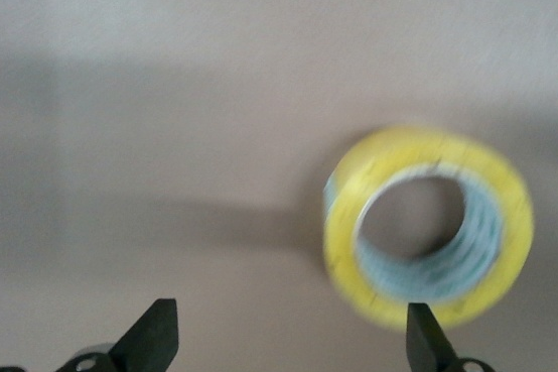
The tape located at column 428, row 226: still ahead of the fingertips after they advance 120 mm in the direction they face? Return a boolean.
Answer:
false
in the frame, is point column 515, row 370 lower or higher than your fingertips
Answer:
lower
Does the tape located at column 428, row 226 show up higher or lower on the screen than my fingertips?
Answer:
higher
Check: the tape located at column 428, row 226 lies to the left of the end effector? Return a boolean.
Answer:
false
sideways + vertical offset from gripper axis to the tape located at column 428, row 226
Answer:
right: 82 mm, then up: 22 mm
